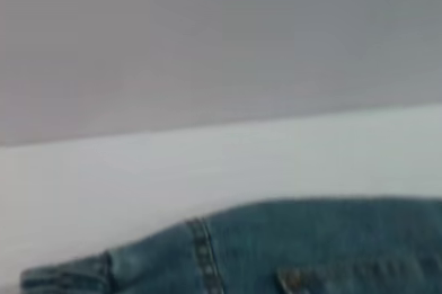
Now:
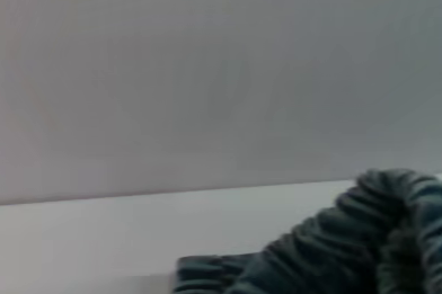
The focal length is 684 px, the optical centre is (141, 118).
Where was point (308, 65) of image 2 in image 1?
[107, 38]
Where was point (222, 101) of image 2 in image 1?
[45, 67]
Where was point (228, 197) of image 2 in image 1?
[61, 144]
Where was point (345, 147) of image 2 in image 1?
[149, 101]
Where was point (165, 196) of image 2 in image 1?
[10, 145]
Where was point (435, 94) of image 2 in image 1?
[210, 58]
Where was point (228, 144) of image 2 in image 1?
[55, 101]
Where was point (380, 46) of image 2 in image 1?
[160, 22]
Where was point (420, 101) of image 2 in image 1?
[199, 65]
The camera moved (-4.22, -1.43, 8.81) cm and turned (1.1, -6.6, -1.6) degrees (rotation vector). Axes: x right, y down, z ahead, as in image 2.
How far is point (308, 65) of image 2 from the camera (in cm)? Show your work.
Match in image 1: (107, 38)
Lens distortion: small
Corrected for the turn = (107, 38) rotated by (-1.1, 6.6, 1.6) degrees = (188, 51)
Parallax in x = 188 - 308 = -120 px
Pixels from centre = 188 - 141 = 47 px
Depth = (focal length * move right - pixels from centre * move ahead) / parallax = (684 * (-4.22) - 47 * 8.81) / (-120) = (-2886.48 - 414.07) / (-120) = -3300.55 / (-120) = 27.5 cm
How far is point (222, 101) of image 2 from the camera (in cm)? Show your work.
Match in image 1: (45, 67)
Lens distortion: small
Corrected for the turn = (45, 67) rotated by (-1.1, 6.6, 1.6) degrees = (126, 79)
Parallax in x = 126 - 222 = -96 px
Pixels from centre = 126 - 141 = -15 px
Depth = (focal length * move right - pixels from centre * move ahead) / parallax = (684 * (-4.22) - (-15) * 8.81) / (-96) = (-2886.48 - (-132.15)) / (-96) = -2754.33 / (-96) = 28.7 cm
